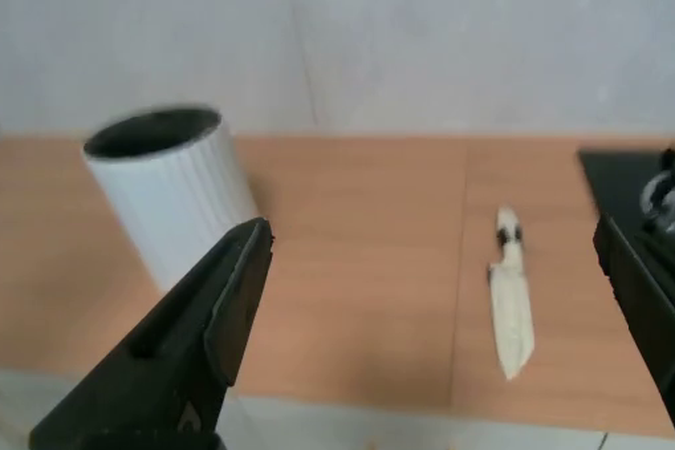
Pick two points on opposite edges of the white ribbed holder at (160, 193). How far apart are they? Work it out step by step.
Actual size ≈ 13.3 cm
Edges: (119, 218), (233, 152)
Size in pixels = √((233 - 119)² + (218 - 152)²) = 132 px
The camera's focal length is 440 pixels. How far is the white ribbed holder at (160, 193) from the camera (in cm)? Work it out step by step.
Distance from the camera = focal length · actual size / size in pixels = 440 · 13.3 / 132 = 44.3 cm
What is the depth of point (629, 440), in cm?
39.2
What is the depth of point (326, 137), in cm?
87.9
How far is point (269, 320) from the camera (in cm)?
50.9
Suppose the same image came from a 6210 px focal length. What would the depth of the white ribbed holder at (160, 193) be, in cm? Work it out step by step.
Distance from the camera = focal length · actual size / size in pixels = 6210 · 13.3 / 132 = 625.7 cm
